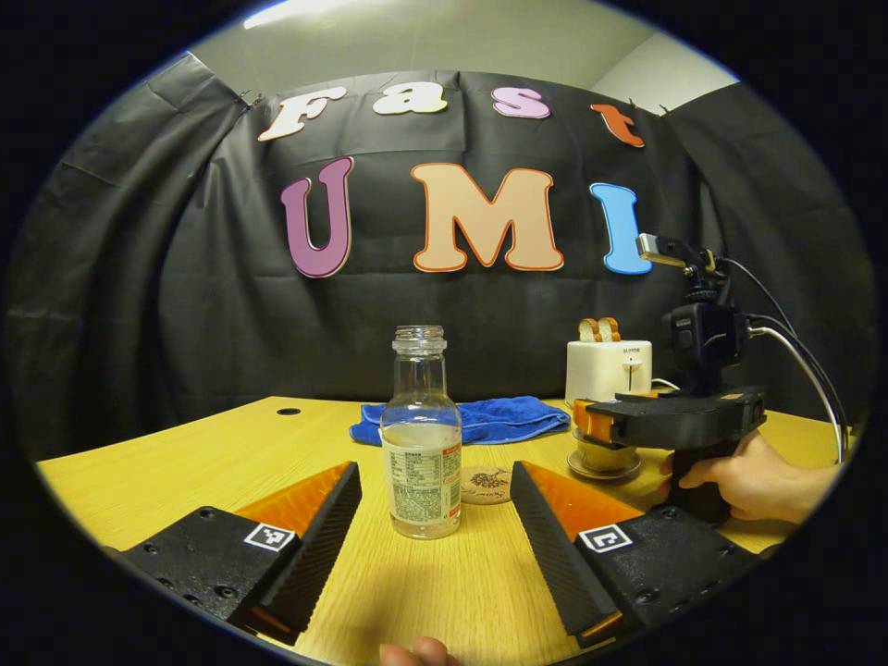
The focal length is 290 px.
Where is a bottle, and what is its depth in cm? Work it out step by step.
Position in the image: (420, 417)
Edge pixels: (380, 432), (461, 432)
Span in pixels = 461 - 380 = 81 px
Physical span ~ 5.4 cm
Depth = focal length * physical span / span in pixels = 290 * 5.4 / 81 = 19.3 cm
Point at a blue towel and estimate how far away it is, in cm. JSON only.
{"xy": [501, 419], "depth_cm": 45.7}
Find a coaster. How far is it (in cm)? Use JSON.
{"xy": [486, 484], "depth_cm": 28.1}
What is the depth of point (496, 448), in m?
0.396
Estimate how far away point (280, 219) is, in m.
0.598
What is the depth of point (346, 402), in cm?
65.5
